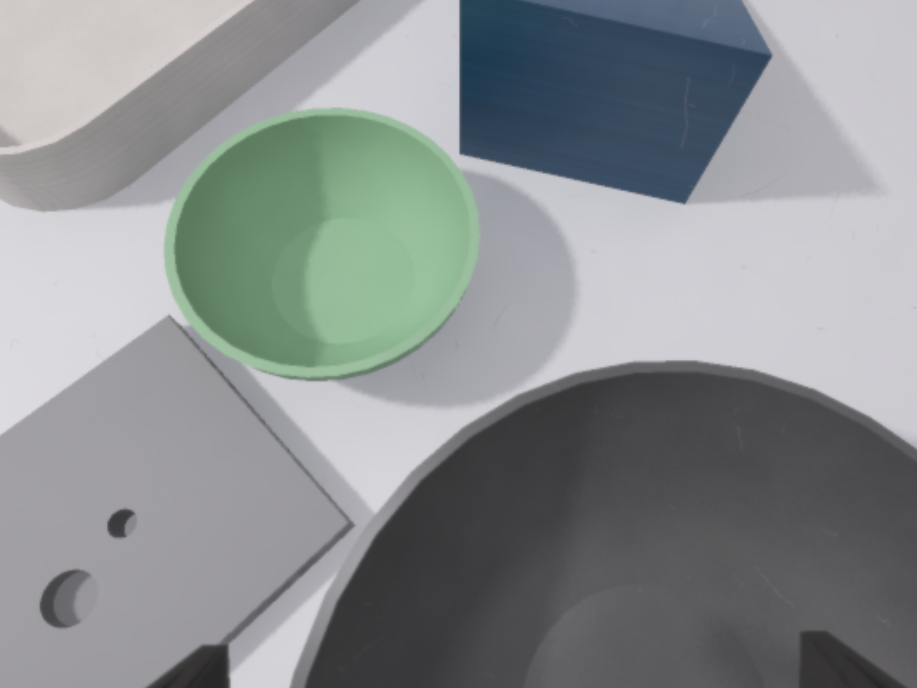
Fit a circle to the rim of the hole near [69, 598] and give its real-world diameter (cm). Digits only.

1.5

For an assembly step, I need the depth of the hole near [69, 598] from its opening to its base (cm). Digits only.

0.6

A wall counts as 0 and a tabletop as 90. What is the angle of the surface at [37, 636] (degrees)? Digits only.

90

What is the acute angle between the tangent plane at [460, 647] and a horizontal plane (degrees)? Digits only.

36

